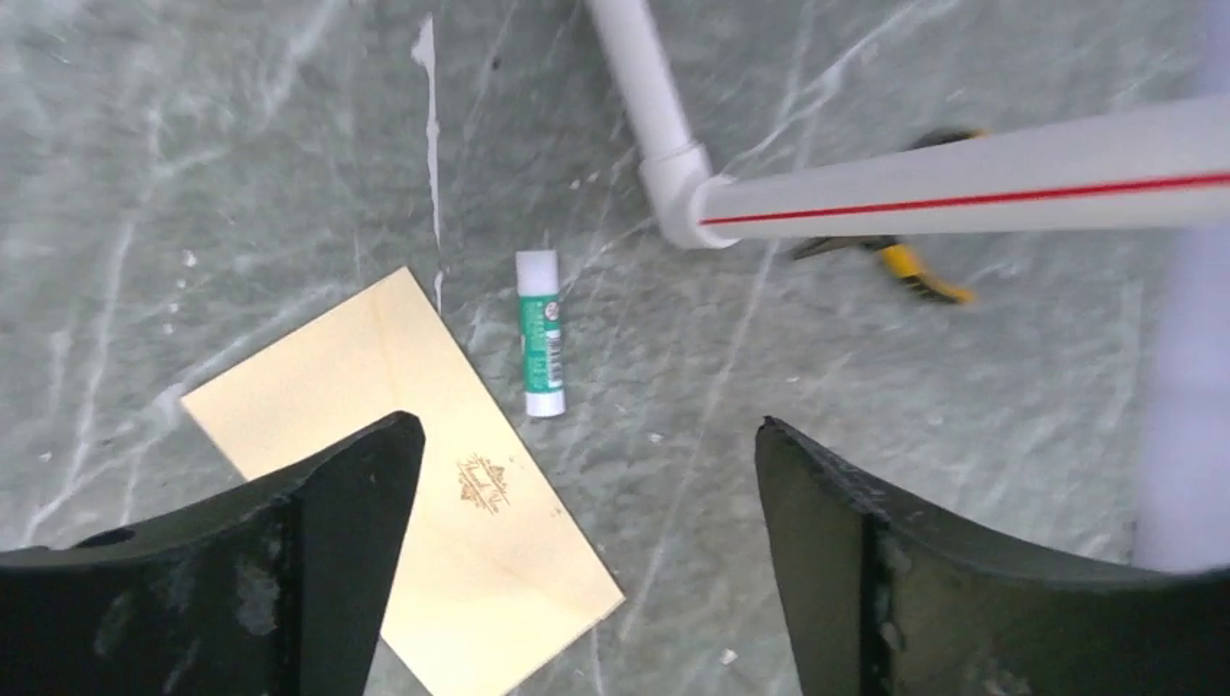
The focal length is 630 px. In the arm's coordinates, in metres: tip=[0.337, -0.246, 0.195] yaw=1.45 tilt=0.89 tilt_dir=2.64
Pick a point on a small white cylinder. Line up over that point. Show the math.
Small white cylinder: pixel (535, 261)
Going straight down, the gripper lands at: (453, 361)
Gap right in the image ~ 0.036 m
Gap up in the image ~ 0.048 m
Image right, in the arm's axes = (cos(yaw), sin(yaw)) = (cos(1.45), sin(1.45)) = (0.121, 0.993)
Image up, in the arm's axes = (-sin(yaw), cos(yaw)) = (-0.993, 0.121)
Move = gap right * image right + gap up * image up = 0.036 * (0.121, 0.993) + 0.048 * (-0.993, 0.121) = (-0.043, 0.042) m
Target = tip + move = (0.337, -0.246) + (-0.043, 0.042) = (0.294, -0.204) m
Distance to move = sqrt((-0.043)**2 + 0.042**2) = 0.060 m
Already lined up (within 0.02 m)? 0.060 >= 0.02, so no
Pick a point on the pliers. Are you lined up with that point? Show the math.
Pliers: pixel (894, 253)
Going straight down, the gripper lands at: (453, 361)
Gap right in the image ~ 0.268 m
Gap up in the image ~ 0.063 m
Image right, in the arm's axes = (cos(yaw), sin(yaw)) = (cos(1.45), sin(1.45)) = (0.121, 0.993)
Image up, in the arm's axes = (-sin(yaw), cos(yaw)) = (-0.993, 0.121)
Move = gap right * image right + gap up * image up = 0.268 * (0.121, 0.993) + 0.063 * (-0.993, 0.121) = (-0.030, 0.274) m
Target = tip + move = (0.337, -0.246) + (-0.030, 0.274) = (0.307, 0.028) m
Distance to move = sqrt((-0.030)**2 + 0.274**2) = 0.276 m
Lined up (within 0.02 m)? 0.276 >= 0.02, so no
